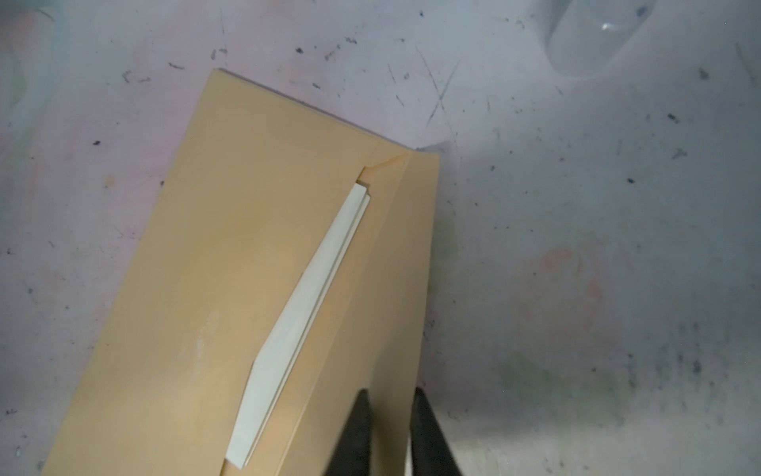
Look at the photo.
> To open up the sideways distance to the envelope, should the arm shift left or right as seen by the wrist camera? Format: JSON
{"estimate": "right"}
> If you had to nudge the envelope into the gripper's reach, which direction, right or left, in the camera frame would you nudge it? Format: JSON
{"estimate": "right"}
